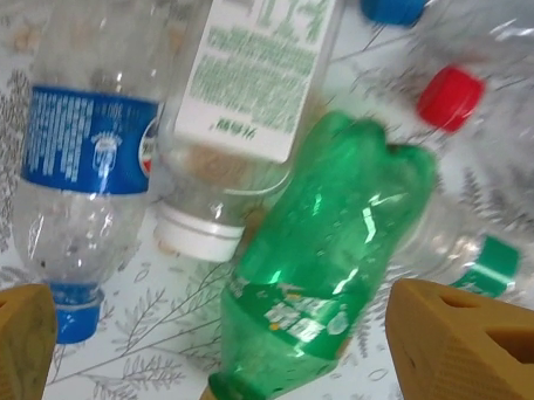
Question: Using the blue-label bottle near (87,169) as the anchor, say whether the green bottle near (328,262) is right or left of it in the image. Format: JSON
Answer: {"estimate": "right"}

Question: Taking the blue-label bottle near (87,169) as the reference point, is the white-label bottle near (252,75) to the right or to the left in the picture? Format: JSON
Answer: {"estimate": "right"}

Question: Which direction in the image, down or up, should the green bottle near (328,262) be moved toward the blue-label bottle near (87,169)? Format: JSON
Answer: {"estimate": "up"}

